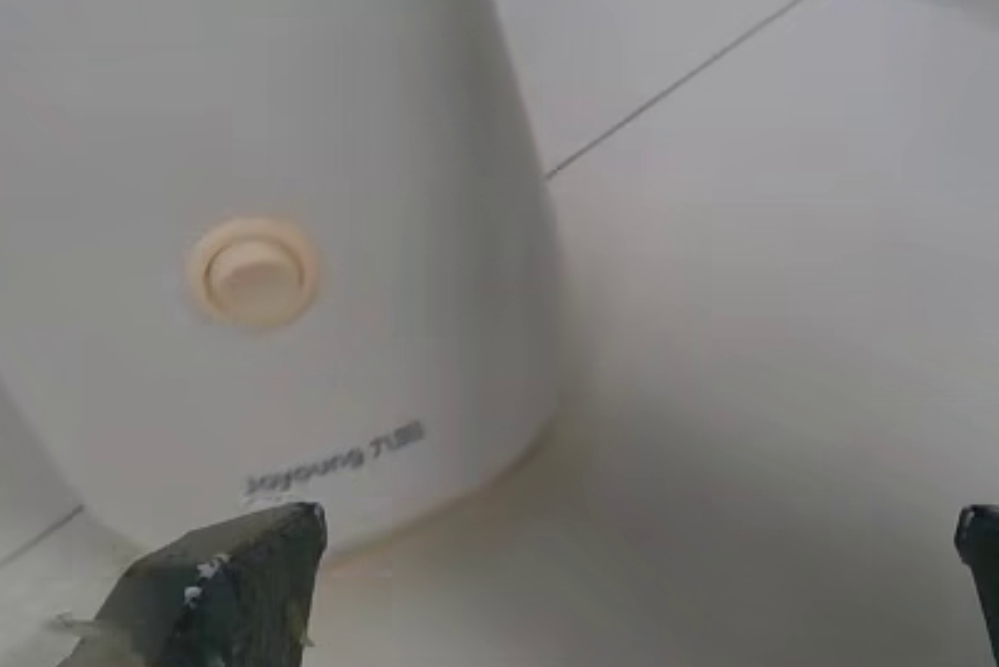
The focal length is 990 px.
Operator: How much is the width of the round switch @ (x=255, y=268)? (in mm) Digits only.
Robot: 22
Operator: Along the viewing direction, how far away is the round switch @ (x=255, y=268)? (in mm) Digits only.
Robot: 175
